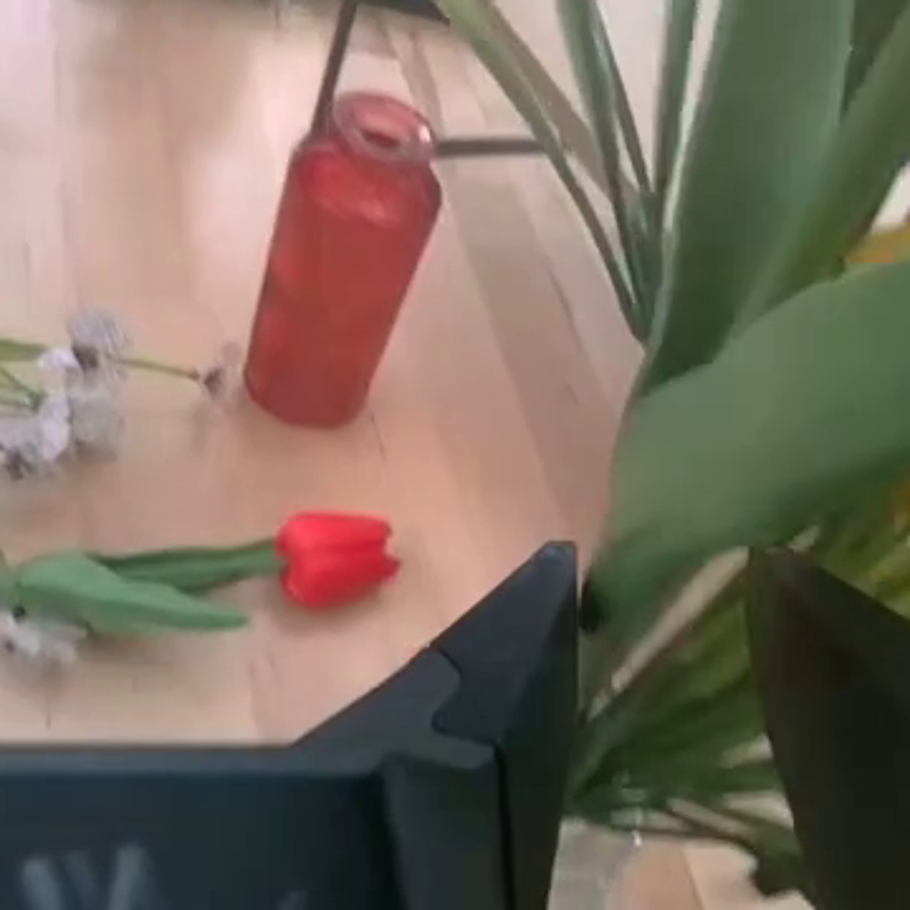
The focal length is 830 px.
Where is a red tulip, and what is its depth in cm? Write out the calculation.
Pixel: (334, 554)
Endpoints: (280, 567), (387, 548)
Span in pixels = √((387 - 280)² + (567 - 548)²) = 109 px
True span ≈ 3.7 cm
Distance from the camera = focal length × true span / span in pixels = 830 × 3.7 / 109 = 28.2 cm
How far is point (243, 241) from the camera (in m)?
0.381
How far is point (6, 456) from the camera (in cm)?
27.0
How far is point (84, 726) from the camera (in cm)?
24.6
